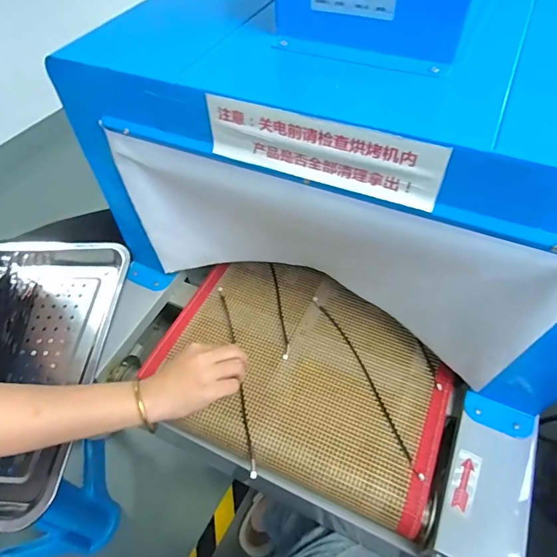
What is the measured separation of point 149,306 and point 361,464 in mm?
368

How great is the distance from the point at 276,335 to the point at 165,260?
0.648 ft

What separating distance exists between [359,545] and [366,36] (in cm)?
62.6

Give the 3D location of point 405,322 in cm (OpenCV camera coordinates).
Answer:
(16.9, 5.9, 55.5)

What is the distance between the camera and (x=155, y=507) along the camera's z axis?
1.003 metres

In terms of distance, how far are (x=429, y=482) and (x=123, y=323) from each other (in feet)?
1.470

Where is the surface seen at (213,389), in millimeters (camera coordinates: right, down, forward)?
(-77, 130, 490)

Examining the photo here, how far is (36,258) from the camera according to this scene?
67.2cm

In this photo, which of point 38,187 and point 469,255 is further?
point 38,187

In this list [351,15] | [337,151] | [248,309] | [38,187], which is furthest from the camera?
[38,187]

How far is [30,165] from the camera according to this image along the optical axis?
68.99 inches

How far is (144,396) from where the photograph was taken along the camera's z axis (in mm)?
467

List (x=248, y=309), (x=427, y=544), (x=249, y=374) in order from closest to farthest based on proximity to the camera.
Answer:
(x=427, y=544) < (x=249, y=374) < (x=248, y=309)

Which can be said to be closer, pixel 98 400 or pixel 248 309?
pixel 98 400

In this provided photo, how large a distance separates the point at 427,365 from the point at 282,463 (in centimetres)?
23.1

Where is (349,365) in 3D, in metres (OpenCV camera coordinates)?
(0.097, 0.119, 0.568)

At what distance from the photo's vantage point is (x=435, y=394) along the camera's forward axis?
1.758 ft

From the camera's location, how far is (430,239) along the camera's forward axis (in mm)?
450

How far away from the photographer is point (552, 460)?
3.226 ft

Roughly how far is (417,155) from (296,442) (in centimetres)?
36.4

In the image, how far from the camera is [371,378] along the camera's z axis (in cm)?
55.8

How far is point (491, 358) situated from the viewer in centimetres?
45.6

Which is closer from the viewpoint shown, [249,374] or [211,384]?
[211,384]
